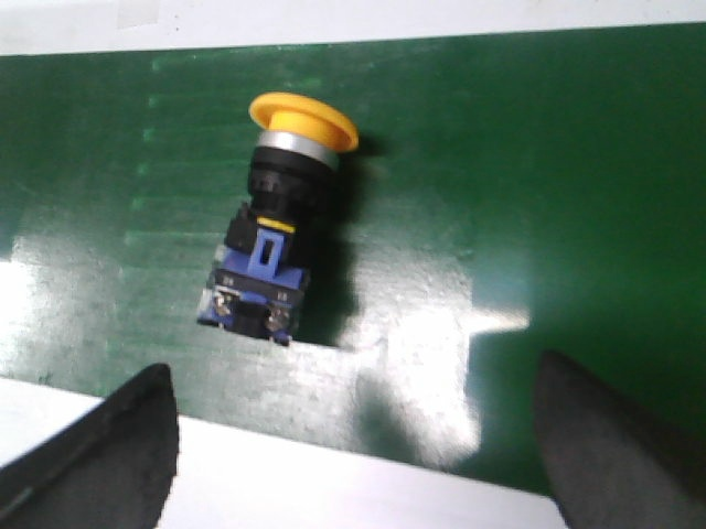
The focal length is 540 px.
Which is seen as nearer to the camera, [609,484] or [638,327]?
[609,484]

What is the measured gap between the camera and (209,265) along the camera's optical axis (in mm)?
220

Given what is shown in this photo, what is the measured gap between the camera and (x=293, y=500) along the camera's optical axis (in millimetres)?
199

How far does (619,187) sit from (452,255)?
57 mm

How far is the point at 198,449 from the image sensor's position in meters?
0.212

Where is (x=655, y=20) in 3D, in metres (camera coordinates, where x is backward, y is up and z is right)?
(-0.187, 0.079, 0.105)

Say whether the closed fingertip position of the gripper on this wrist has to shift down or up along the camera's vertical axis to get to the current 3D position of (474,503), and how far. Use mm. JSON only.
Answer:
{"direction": "down", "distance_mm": 50}

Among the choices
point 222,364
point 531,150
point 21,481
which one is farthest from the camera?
point 222,364

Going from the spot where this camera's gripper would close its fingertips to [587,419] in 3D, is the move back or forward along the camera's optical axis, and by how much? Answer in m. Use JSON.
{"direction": "back", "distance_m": 0.024}

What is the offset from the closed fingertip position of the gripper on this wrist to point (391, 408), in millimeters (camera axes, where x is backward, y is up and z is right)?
(-72, -22, 11)

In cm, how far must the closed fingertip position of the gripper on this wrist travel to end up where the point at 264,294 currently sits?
6.0

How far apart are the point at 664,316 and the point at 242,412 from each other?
14.8 centimetres

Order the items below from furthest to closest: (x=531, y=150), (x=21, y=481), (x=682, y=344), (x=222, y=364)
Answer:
1. (x=222, y=364)
2. (x=531, y=150)
3. (x=682, y=344)
4. (x=21, y=481)

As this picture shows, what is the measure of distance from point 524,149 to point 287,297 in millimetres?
96

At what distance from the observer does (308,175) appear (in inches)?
6.76

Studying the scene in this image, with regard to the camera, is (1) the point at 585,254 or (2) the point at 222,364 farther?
(2) the point at 222,364

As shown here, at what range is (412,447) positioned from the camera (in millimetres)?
184

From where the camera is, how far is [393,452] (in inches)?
7.33

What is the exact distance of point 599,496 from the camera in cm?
9.1

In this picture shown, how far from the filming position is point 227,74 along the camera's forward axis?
0.233m

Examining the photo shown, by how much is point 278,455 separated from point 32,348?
12.3 cm

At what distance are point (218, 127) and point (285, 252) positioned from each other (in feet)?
0.290

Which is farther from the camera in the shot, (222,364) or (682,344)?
(222,364)

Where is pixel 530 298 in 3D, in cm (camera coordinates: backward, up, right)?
(-18.0, -1.5, 5.9)

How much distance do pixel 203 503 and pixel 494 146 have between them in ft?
0.566

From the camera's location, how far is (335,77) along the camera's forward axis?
21.5 cm

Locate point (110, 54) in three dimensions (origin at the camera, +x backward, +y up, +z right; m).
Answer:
(-0.257, 0.092, -0.112)
